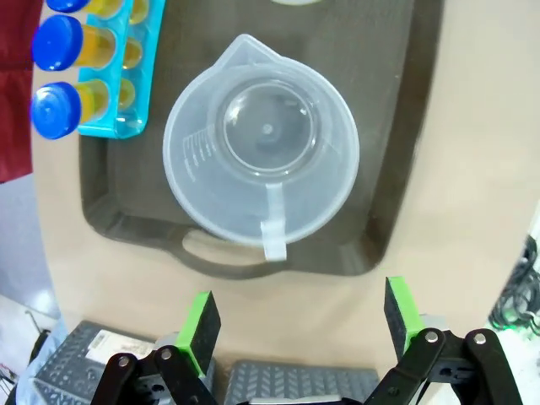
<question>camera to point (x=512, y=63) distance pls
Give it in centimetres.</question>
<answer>Estimated at 21.7 centimetres.</answer>
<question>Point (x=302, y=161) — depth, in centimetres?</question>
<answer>Estimated at 25.6 centimetres.</answer>
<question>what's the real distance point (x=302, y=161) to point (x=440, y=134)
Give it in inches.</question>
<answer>I get 5.3 inches.</answer>
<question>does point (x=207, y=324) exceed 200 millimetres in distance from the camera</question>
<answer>No.</answer>
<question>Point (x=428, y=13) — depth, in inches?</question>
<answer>Its depth is about 7.6 inches.</answer>
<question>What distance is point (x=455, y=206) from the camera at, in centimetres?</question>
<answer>Somewhere near 27.7 centimetres.</answer>
